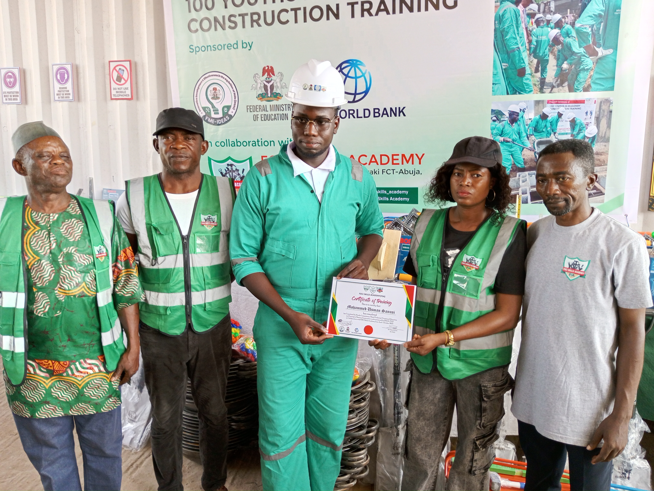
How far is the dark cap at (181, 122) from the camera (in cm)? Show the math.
Edge pixels: (156, 120), (203, 123)
True span ≈ 18.3 cm
Span in pixels = sqrt((203 - 156)^2 + (123 - 120)^2) = 47 px
Focal length ≈ 510 px
Distance = focal length * true span / span in pixels = 510 * 18.3 / 47 = 198.6 cm
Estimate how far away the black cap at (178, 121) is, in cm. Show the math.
Edge pixels: (156, 120), (203, 123)
True span ≈ 18.1 cm
Span in pixels = sqrt((203 - 156)^2 + (123 - 120)^2) = 47 px
Distance = focal length * true span / span in pixels = 510 * 18.1 / 47 = 196.4 cm
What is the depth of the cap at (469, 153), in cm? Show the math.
Edge pixels: (448, 159), (501, 163)
True span ≈ 18.7 cm
Span in pixels = sqrt((501 - 448)^2 + (163 - 159)^2) = 53 px
Distance = focal length * true span / span in pixels = 510 * 18.7 / 53 = 179.9 cm
